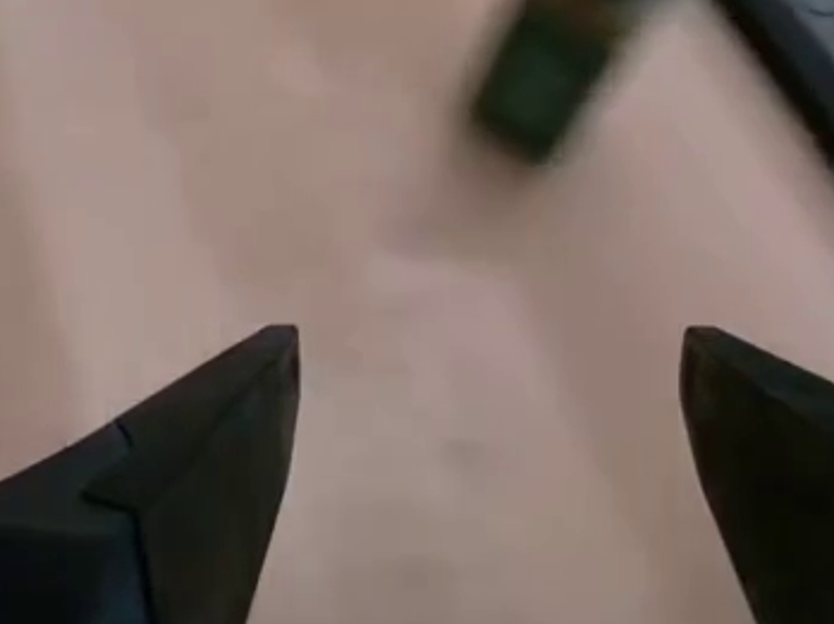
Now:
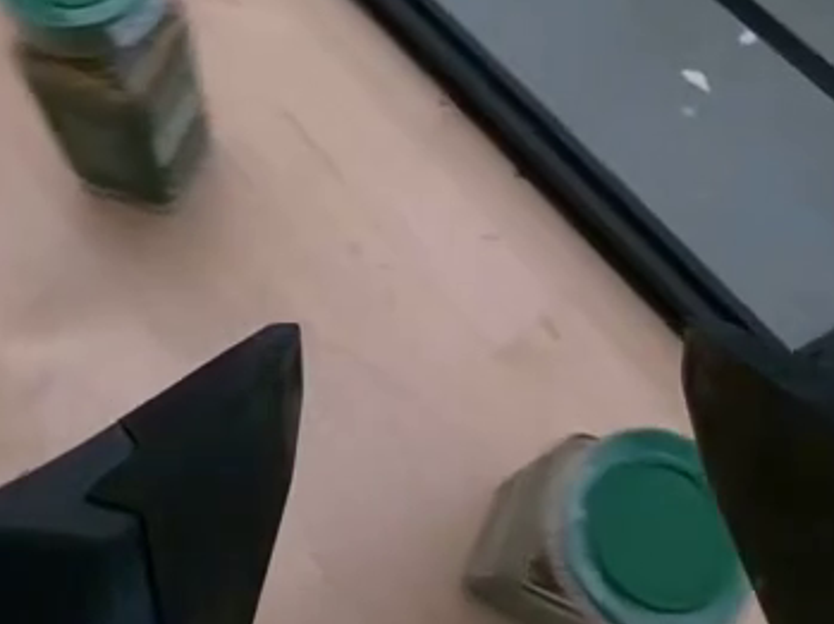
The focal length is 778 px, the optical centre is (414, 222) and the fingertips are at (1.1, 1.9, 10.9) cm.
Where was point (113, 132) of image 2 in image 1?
[564, 79]
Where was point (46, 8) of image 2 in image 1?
out of view
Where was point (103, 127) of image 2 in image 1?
[561, 71]
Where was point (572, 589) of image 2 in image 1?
out of view
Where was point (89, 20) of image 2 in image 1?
out of view
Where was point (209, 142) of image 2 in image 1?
[593, 120]
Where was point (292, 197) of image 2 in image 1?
[665, 194]
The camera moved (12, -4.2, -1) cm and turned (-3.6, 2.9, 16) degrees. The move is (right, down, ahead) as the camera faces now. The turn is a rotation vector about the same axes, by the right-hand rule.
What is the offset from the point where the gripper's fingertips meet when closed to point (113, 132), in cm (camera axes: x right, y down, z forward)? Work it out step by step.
In image 1: (564, 79)
Lens distortion: small
With the camera's turn undone = (564, 79) rotated by (3.6, -2.9, -16) degrees = (474, -1)
Shift in x = 474 - 113 = 361 px
Pixels from centre = 474 - 414 = 60 px
Depth = (focal length * move right - pixels from centre * move ahead) / shift = (778 * 12 - 60 * (-1)) / 361 = (9336 - (-60)) / 361 = 9396 / 361 = 26.0 cm
Right of the camera = (x - centre x) * depth / focal length = (113 - 414) * 26.0 / 778 = -10.1 cm
Down from the camera = (y - centre y) * depth / focal length = (132 - 222) * 26.0 / 778 = -3.0 cm
Offset = (right, down, depth) - fingertips = (-10.1, -3.0, 26.0) - (1.1, 1.9, 10.9) = (-11.2, -4.9, 15.1) cm
Between the fingers? no
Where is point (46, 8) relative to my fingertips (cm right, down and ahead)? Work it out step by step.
In image 1: out of view, so can't triangulate
Depth ~ 21.0 cm
Right of the camera = (x - centre x) * depth / focal length = (46 - 414) * 21.0 / 778 = -9.9 cm
Down from the camera = (y - centre y) * depth / focal length = (8 - 222) * 21.0 / 778 = -5.8 cm
Offset = (right, down, depth) - fingertips = (-9.9, -5.8, 21.0) - (1.1, 1.9, 10.9) = (-11.0, -7.7, 10.1) cm
Between the fingers? no
